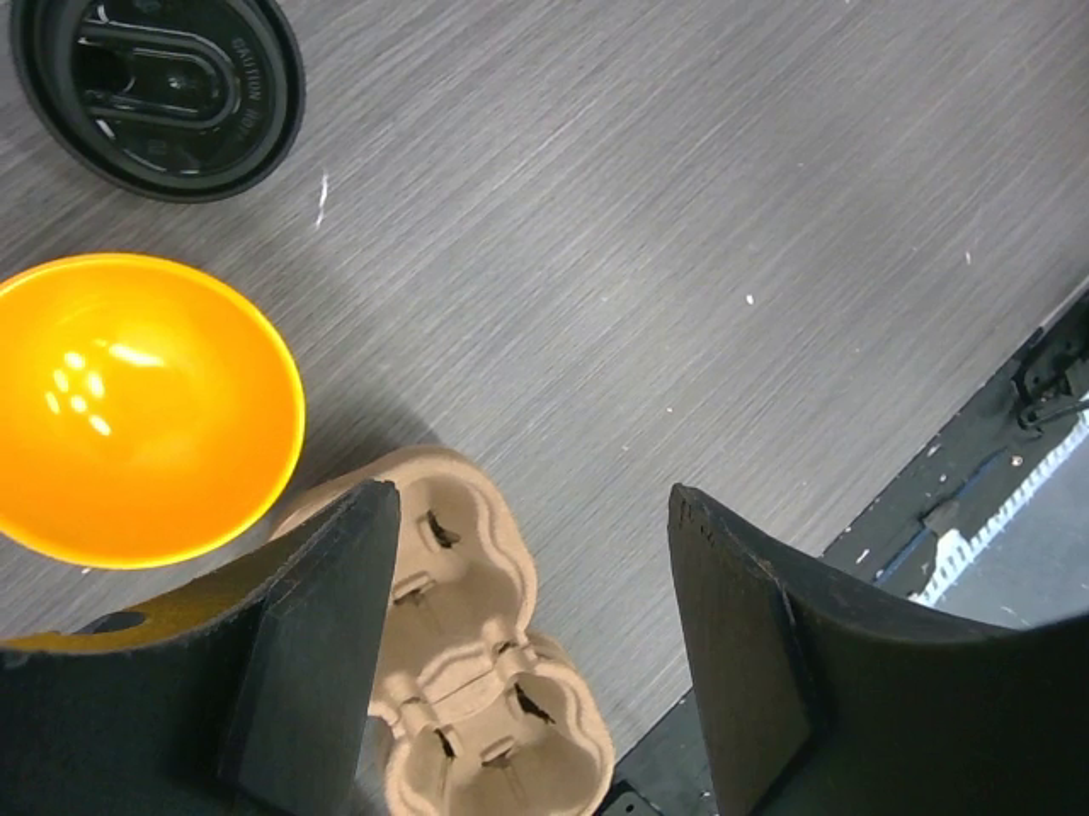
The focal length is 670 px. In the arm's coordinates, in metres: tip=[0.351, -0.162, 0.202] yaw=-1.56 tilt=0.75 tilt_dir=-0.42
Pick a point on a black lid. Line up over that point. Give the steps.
Black lid: pixel (176, 94)
Where the gripper would land: (388, 374)
Offset right in the image ~ -0.076 m
Offset up in the image ~ 0.108 m
Image right, in the arm's axes = (cos(yaw), sin(yaw)) = (cos(-1.56), sin(-1.56)) = (0.011, -1.000)
Image up, in the arm's axes = (-sin(yaw), cos(yaw)) = (1.000, 0.011)
Move = offset right * image right + offset up * image up = -0.076 * (0.011, -1.000) + 0.108 * (1.000, 0.011) = (0.107, 0.077) m
Goal = tip + move = (0.351, -0.162) + (0.107, 0.077) = (0.458, -0.085) m
Length of the move = sqrt(0.107**2 + 0.077**2) = 0.132 m
Lined up before moving (within 0.02 m)? 0.132 >= 0.02, so no
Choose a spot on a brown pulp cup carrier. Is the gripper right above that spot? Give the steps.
Brown pulp cup carrier: pixel (519, 706)
Where the gripper would land: (388, 374)
Offset right in the image ~ 0.057 m
Offset up in the image ~ -0.178 m
Image right, in the arm's axes = (cos(yaw), sin(yaw)) = (cos(-1.56), sin(-1.56)) = (0.011, -1.000)
Image up, in the arm's axes = (-sin(yaw), cos(yaw)) = (1.000, 0.011)
Move = offset right * image right + offset up * image up = 0.057 * (0.011, -1.000) + (-0.178) * (1.000, 0.011) = (-0.177, -0.059) m
Goal = tip + move = (0.351, -0.162) + (-0.177, -0.059) = (0.174, -0.221) m
Length of the move = sqrt((-0.177)**2 + (-0.059)**2) = 0.187 m
Lined up (within 0.02 m)? 0.187 >= 0.02, so no
